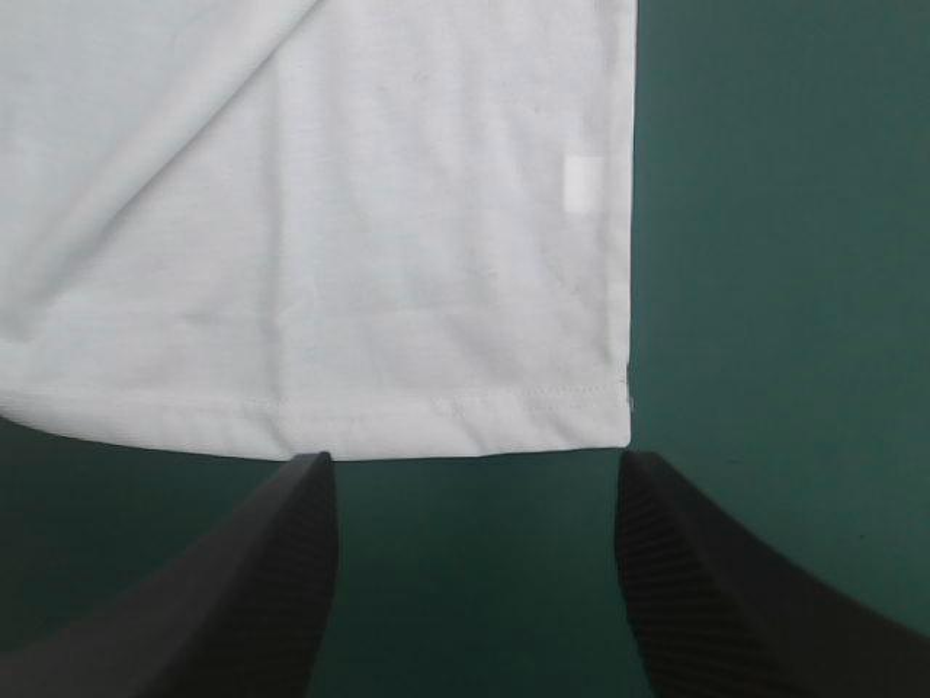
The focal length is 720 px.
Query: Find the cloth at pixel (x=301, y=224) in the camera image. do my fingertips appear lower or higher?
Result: lower
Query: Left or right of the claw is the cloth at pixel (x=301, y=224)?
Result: left
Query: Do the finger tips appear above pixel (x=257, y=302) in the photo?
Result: no
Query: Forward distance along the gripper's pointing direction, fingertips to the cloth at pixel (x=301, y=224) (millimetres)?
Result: 148 millimetres
